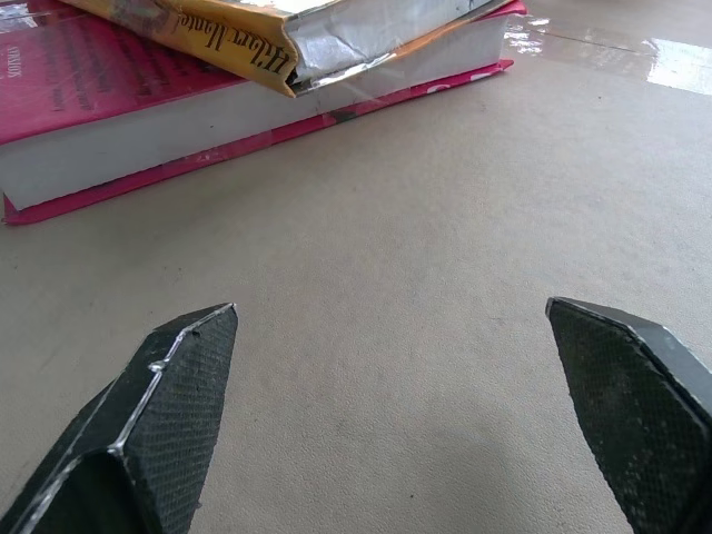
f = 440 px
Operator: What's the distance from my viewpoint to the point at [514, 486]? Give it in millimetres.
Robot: around 99 mm
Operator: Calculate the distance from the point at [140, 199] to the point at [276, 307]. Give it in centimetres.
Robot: around 8.2 cm
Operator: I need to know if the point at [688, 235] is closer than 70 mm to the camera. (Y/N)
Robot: N
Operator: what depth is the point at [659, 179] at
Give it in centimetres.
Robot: around 17.3 cm
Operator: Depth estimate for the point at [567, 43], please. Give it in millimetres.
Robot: around 263 mm
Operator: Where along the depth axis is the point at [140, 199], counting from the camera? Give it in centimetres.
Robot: around 17.4 cm
